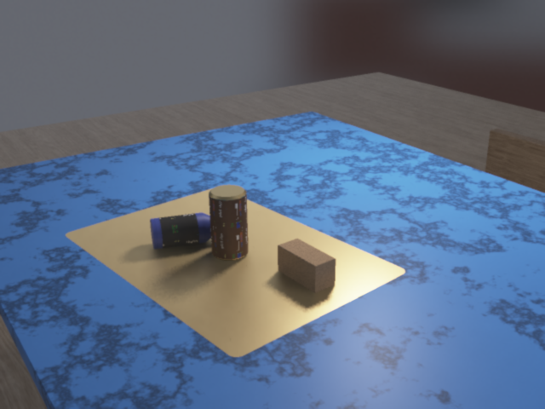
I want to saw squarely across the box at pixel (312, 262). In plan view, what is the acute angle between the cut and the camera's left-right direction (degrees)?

37

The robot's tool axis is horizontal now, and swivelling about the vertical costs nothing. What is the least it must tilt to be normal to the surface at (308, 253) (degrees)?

90

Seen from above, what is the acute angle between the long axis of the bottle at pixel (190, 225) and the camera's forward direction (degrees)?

74

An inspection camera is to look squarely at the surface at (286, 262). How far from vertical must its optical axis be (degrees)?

90

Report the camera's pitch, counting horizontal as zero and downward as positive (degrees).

23

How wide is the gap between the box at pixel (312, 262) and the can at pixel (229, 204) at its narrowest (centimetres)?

7.6

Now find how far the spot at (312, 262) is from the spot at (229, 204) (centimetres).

17.9

